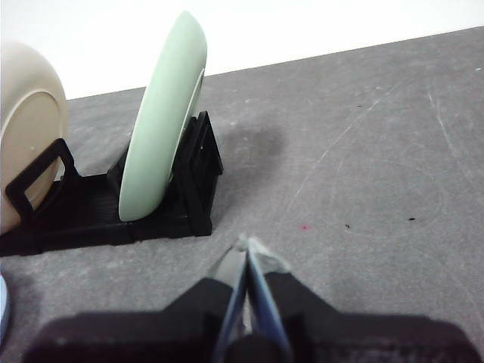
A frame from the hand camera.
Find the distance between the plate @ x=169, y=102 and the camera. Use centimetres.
Approximately 23.7 cm.

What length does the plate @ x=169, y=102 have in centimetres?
Approximately 17.4 cm.

